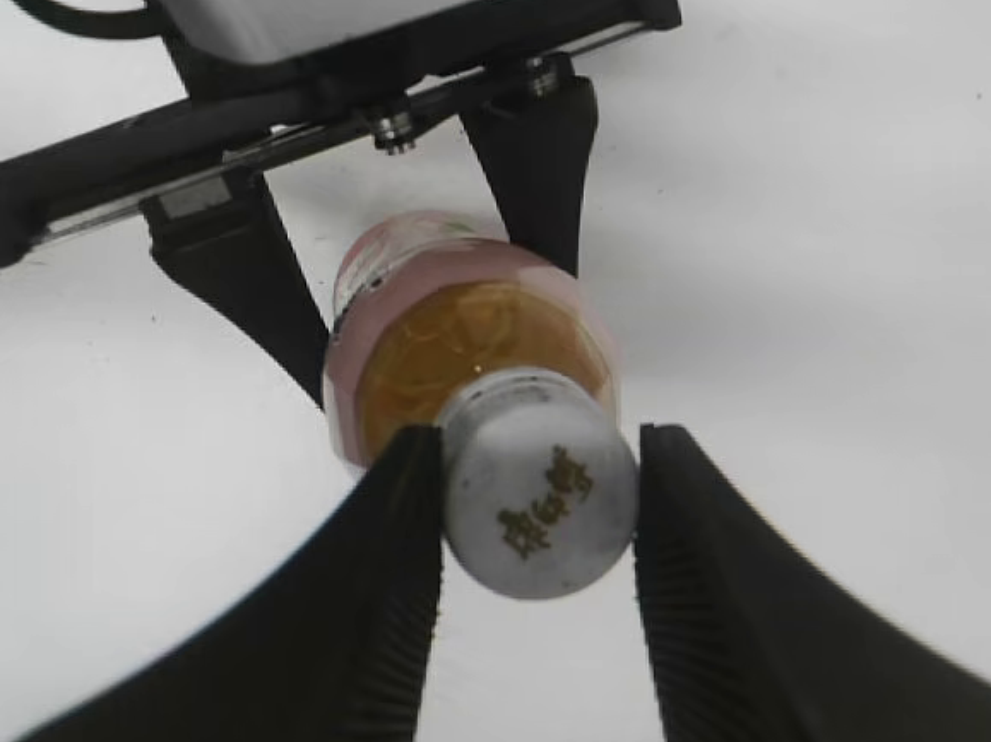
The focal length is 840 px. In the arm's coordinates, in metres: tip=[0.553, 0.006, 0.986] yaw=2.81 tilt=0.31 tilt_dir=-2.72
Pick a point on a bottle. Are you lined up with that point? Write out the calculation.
Bottle: pixel (466, 337)
Where the gripper would land: (543, 491)
Gap right in the picture: about -0.005 m
Gap up in the picture: about 0.013 m
Picture right, in the arm's axes = (cos(yaw), sin(yaw)) = (cos(2.81), sin(2.81)) = (-0.946, 0.326)
Picture up, in the arm's axes = (-sin(yaw), cos(yaw)) = (-0.326, -0.946)
Move = gap right * picture right + gap up * picture up = -0.005 * (-0.946, 0.326) + 0.013 * (-0.326, -0.946) = (0.000, -0.014) m
Target = tip + move = (0.553, 0.006) + (0.000, -0.014) = (0.553, -0.008) m
Distance to move = sqrt(0.000^2 + (-0.014)^2) = 0.014 m
Lined up (within 0.02 m)? 0.014 < 0.02, so yes
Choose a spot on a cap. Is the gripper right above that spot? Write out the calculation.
Cap: pixel (541, 471)
Where the gripper would land: (543, 491)
Gap right in the picture: about -0.001 m
Gap up in the picture: about 0.005 m
Picture right, in the arm's axes = (cos(yaw), sin(yaw)) = (cos(2.81), sin(2.81)) = (-0.946, 0.326)
Picture up, in the arm's axes = (-sin(yaw), cos(yaw)) = (-0.326, -0.946)
Move = gap right * picture right + gap up * picture up = -0.001 * (-0.946, 0.326) + 0.005 * (-0.326, -0.946) = (-0.001, -0.005) m
Target = tip + move = (0.553, 0.006) + (-0.001, -0.005) = (0.552, 0.001) m
Distance to move = sqrt((-0.001)^2 + (-0.005)^2) = 0.005 m
Lined up (within 0.02 m)? 0.005 < 0.02, so yes
